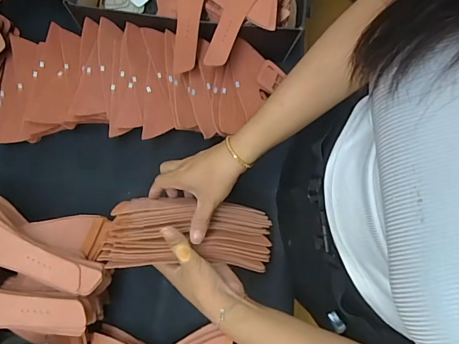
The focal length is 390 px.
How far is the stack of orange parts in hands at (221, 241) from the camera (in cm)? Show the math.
Edges: (103, 233), (269, 238)
Physical size ~ 21.3 cm
Size in pixels = sqrt((269 - 103)**2 + (238 - 233)**2) = 166 px
Depth = focal length * physical size / size in pixels = 390 * 21.3 / 166 = 50.0 cm
